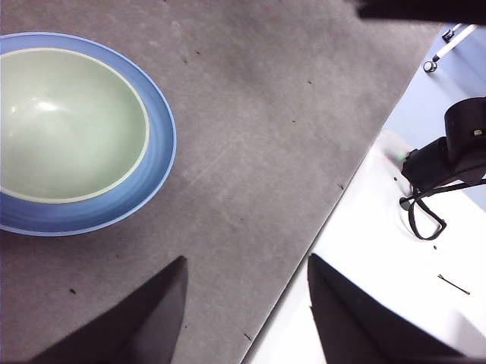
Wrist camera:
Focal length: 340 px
Q1. how much the gripper must go left-right, up-down and front-back for touching the bowl @ <64, 124>? I need it in inches. A rough figure will do. Return JSON. Positive means right and down and forward.
A1. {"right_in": -7, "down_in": 0, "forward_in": 8}

Q2. Euclidean distance, fingertips → the plate @ <155, 162>? I need it in inches. A rough figure will do. Return JSON.
A2. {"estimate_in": 8}

Q3. How much does the wrist need to advance for the fingertips to be even with the strap @ <438, 190>? I need it in inches. A rough figure will do. Return JSON.
A3. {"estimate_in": 13}

Q4. To center the gripper on the strap @ <438, 190>, go left or right? Return JSON.
A4. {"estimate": "right"}

